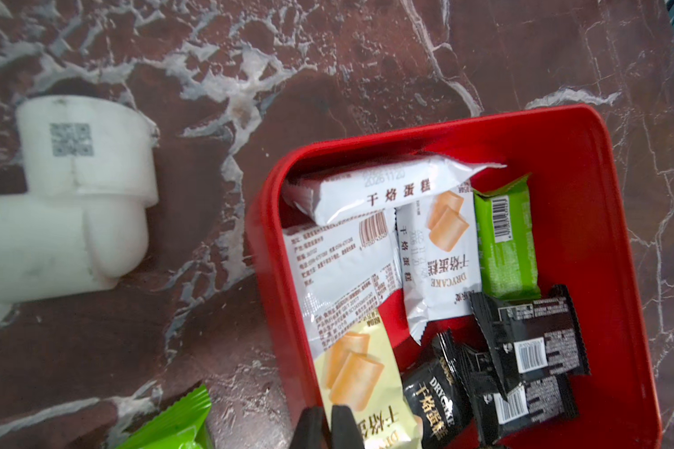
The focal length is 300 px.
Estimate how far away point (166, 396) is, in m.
0.13
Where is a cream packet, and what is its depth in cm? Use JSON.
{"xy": [335, 193], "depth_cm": 10.6}
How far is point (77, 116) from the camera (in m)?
0.09
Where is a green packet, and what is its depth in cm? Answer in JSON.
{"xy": [503, 212], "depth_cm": 18.4}
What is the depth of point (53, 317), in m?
0.12
